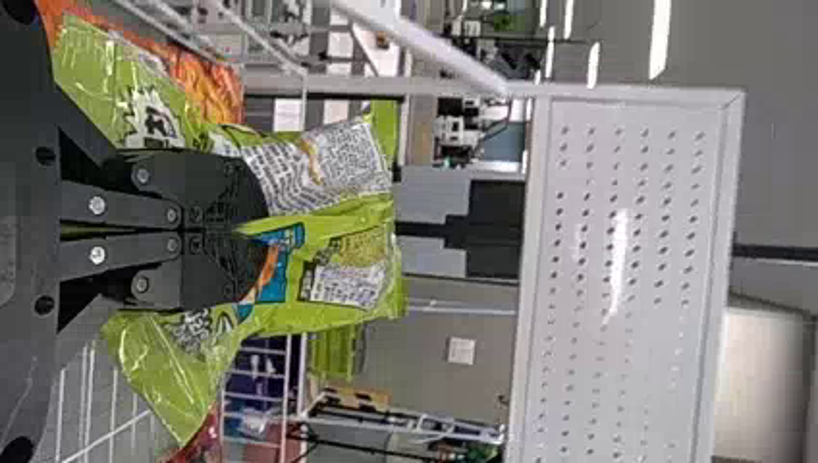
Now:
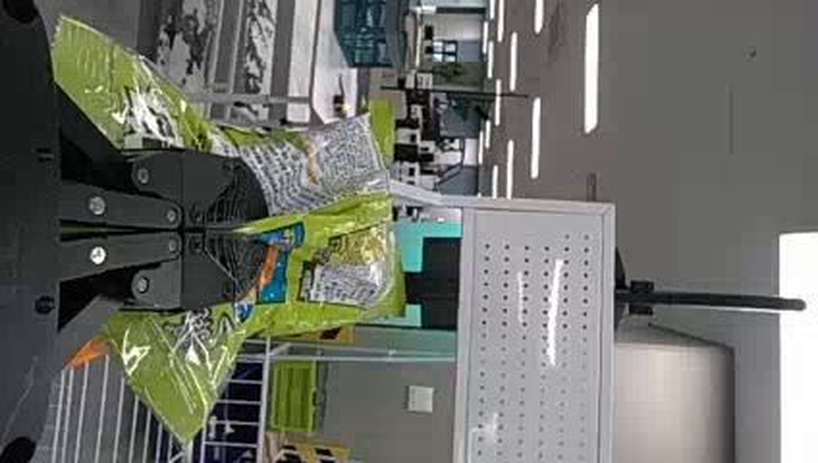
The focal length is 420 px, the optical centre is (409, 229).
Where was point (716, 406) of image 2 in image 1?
[789, 376]
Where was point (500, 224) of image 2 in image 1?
[584, 119]
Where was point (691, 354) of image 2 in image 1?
[764, 319]
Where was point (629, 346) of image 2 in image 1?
hidden
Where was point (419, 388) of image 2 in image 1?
[460, 340]
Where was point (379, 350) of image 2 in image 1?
[418, 299]
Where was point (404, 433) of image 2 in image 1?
[443, 383]
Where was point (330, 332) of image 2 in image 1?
hidden
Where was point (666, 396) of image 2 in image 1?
[730, 362]
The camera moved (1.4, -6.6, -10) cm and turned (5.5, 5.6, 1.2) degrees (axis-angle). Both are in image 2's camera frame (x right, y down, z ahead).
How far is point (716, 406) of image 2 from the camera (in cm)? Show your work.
Same point in image 1: (789, 376)
Lens distortion: small
With the camera's turn undone = (789, 376) rotated by (-5.5, -5.6, -1.2) degrees = (735, 402)
Disparity in x = 735 - 716 = 19 px
Pixels from centre = 735 - 409 = 326 px
Depth = (focal length * move right - pixels from centre * move ahead) / disparity = (420 * 1.4 - 326 * (-10)) / 19 = (588 - (-3260)) / 19 = 3848 / 19 = 202.5 cm
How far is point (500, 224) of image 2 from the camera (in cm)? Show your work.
Same point in image 1: (584, 119)
Lens distortion: small
With the camera's turn undone = (584, 119) rotated by (-5.5, -5.6, -1.2) degrees = (533, 161)
Disparity in y = 161 - 224 = -63 px
Pixels from centre = 161 - 229 = -68 px
Depth = (focal length * move down - pixels from centre * move ahead) / disparity = (420 * (-6.6) - (-68) * (-10)) / (-63) = (-2772 - 680) / (-63) = -3452 / (-63) = 54.8 cm
